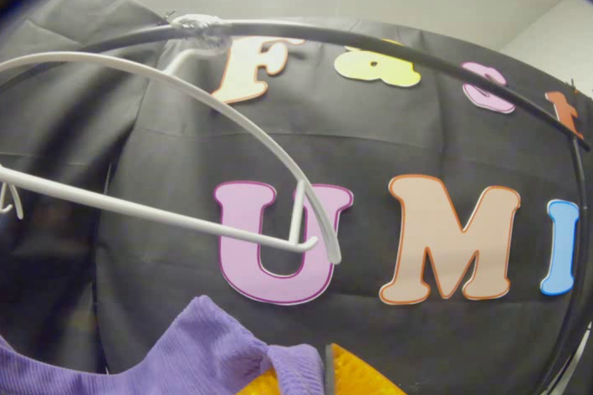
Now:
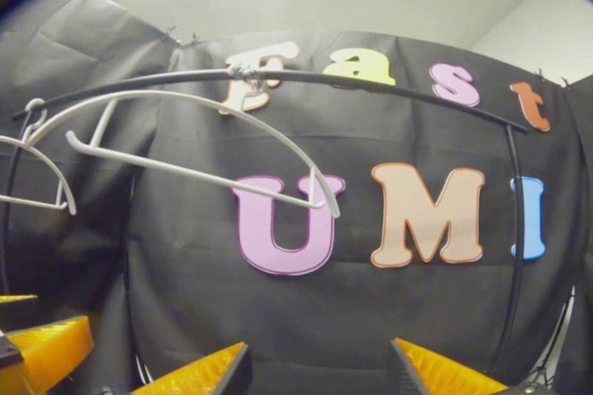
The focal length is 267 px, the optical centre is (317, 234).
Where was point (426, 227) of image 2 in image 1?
[450, 256]
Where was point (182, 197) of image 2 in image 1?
[158, 202]
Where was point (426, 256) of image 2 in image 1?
[445, 292]
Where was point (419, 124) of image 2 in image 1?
[448, 129]
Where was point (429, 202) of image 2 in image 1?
[456, 227]
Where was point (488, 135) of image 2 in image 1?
[526, 149]
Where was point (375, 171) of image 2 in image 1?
[394, 183]
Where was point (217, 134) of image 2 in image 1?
[205, 129]
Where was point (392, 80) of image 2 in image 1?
[417, 76]
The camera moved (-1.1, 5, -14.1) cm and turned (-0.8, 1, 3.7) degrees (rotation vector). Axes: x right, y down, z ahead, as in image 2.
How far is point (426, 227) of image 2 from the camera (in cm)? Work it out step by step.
Match in image 1: (450, 256)
Lens distortion: too large to triangulate
Depth: about 66.5 cm
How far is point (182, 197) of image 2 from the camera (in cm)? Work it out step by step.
Match in image 1: (158, 202)
Lens distortion: too large to triangulate
Depth: about 68.6 cm
